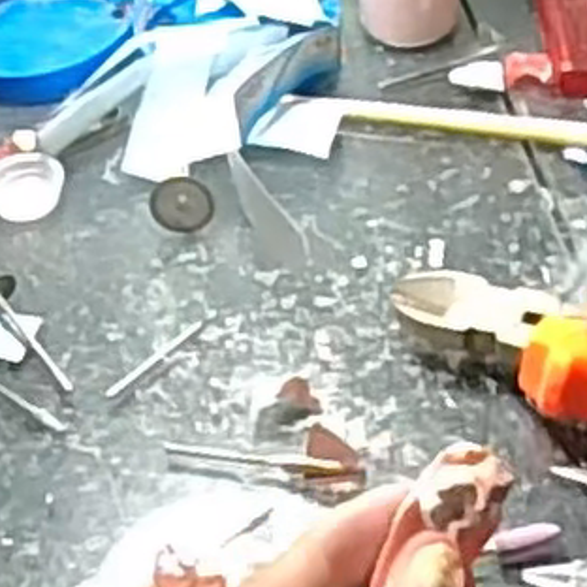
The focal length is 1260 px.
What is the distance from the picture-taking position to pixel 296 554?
0.22 metres

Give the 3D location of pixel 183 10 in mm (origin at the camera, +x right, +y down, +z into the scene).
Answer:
(-44, -114, 500)

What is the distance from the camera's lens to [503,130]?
0.44 m

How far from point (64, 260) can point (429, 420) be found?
13.3 cm

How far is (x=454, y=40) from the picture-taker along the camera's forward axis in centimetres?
47.9

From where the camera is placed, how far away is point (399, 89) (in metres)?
0.46

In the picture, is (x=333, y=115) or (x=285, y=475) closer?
(x=285, y=475)

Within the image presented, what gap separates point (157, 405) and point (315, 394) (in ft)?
0.15

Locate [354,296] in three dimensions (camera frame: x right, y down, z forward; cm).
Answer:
(1.9, 0.1, 39.3)

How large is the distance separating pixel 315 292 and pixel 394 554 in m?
0.18

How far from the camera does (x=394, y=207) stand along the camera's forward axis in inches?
16.49

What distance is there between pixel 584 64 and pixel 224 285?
0.16 metres

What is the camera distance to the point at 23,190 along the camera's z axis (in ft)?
1.40

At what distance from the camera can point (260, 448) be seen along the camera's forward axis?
35.7cm

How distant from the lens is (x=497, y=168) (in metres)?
0.43

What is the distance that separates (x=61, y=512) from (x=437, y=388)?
111 mm

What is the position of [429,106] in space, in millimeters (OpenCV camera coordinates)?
(49, -67, 452)

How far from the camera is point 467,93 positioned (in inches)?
17.84

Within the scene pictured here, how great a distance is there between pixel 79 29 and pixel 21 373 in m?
0.17
